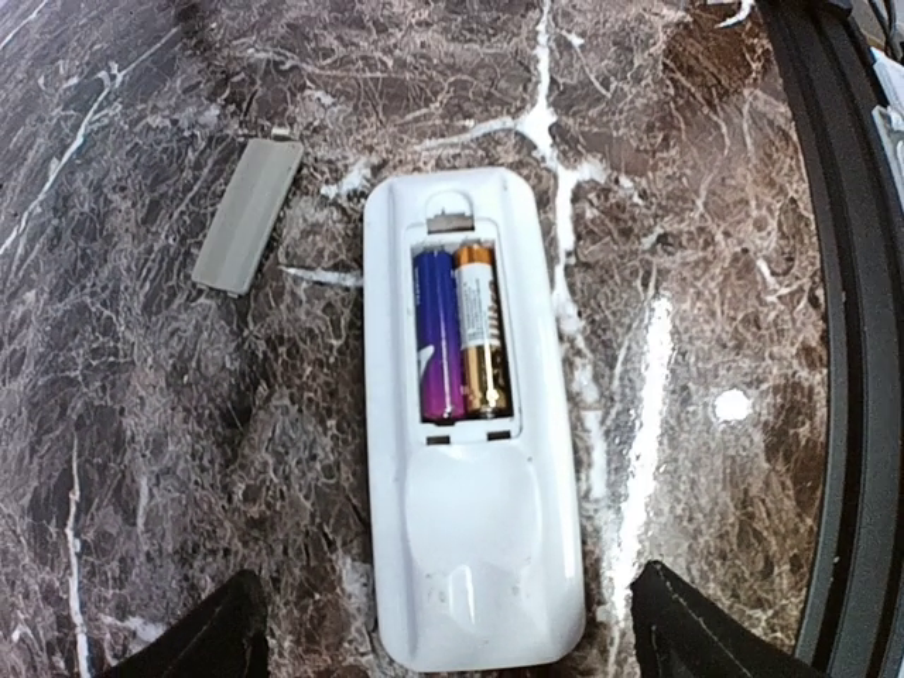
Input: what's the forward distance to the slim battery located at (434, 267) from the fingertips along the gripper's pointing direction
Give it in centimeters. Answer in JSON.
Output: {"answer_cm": 5.6}
